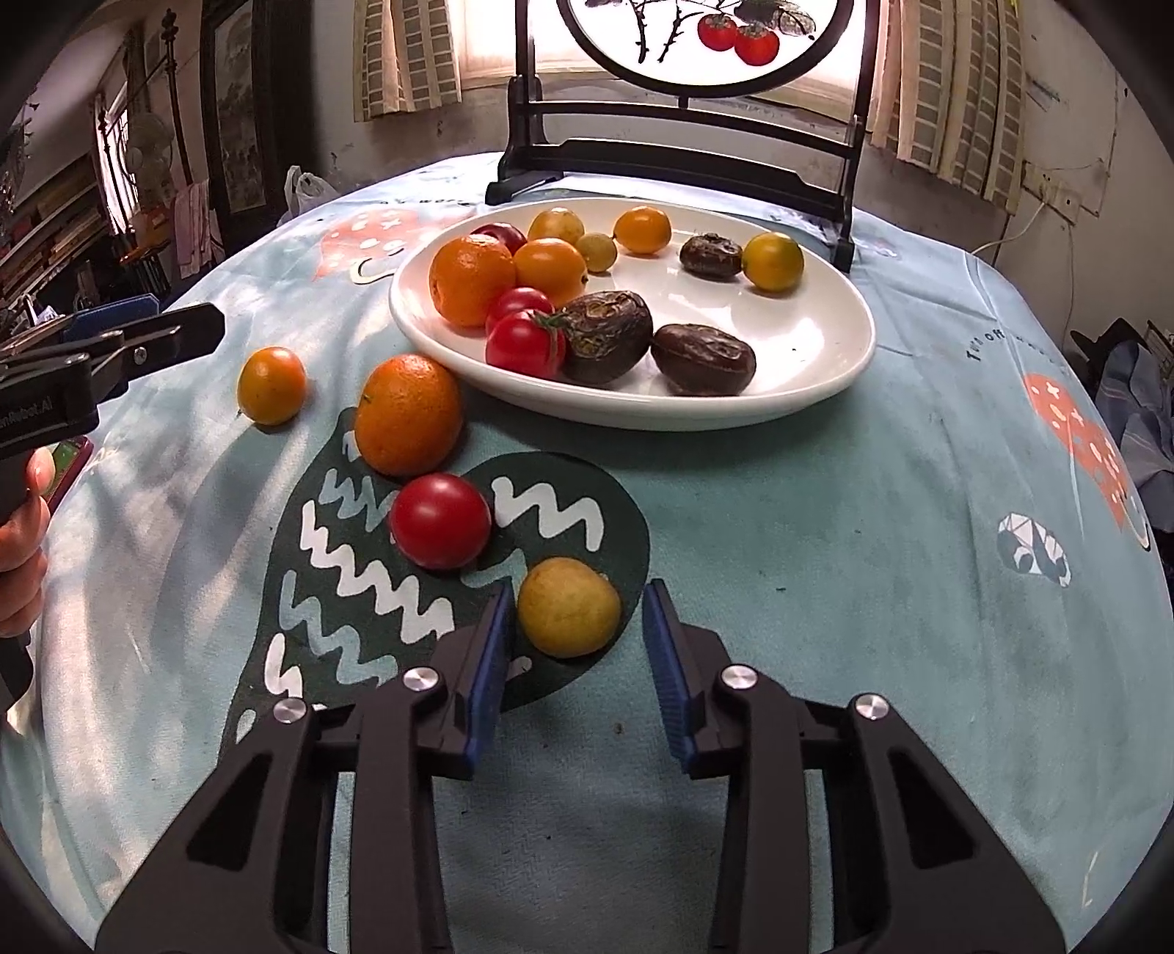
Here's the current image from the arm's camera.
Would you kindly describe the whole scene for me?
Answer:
A table with a patterned blue-green cloth holds various small fruits, some on a plate and some lying directly on the cloth. Behind them is a dark stand with a round decorative panel, in front of a window with curtains. Another gripper and part of a hand can be seen at the left edge.
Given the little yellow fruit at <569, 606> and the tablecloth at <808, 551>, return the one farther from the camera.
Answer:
the tablecloth
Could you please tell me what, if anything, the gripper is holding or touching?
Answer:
The gripper's open jaws are on either side of a small round yellowish fruit, but they don't appear to be gripping it firmly.
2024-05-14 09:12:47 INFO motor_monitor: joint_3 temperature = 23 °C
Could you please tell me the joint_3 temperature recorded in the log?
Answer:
The recorded joint_3 temperature is 23 °C.
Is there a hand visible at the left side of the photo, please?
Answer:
Yes, there is.
